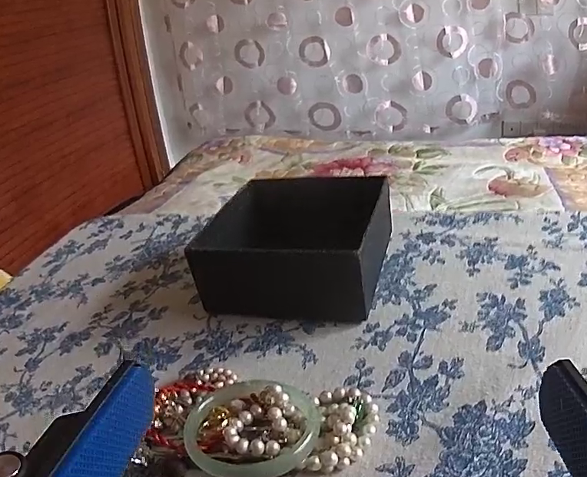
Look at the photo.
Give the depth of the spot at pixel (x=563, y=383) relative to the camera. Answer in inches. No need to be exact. roughly 3 inches
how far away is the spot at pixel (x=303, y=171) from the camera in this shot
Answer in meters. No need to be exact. roughly 1.41 meters
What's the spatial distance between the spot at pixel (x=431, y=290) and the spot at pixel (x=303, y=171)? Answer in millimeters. roughly 1104 millimeters
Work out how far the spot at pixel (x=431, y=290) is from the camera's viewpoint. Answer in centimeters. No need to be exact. roughly 33 centimeters
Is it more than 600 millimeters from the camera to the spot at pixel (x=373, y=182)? no
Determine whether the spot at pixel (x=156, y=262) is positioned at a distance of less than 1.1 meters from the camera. yes
